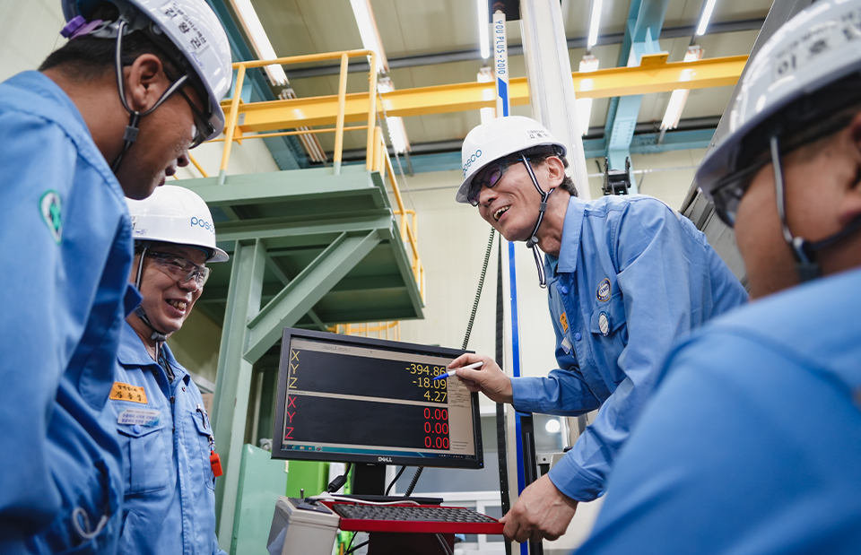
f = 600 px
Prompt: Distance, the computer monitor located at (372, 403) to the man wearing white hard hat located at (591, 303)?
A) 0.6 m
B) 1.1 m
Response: A

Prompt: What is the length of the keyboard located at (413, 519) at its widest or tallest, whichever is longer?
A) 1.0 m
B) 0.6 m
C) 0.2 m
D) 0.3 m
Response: D

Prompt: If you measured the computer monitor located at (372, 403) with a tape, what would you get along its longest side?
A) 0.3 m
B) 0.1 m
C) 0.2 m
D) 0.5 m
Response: D

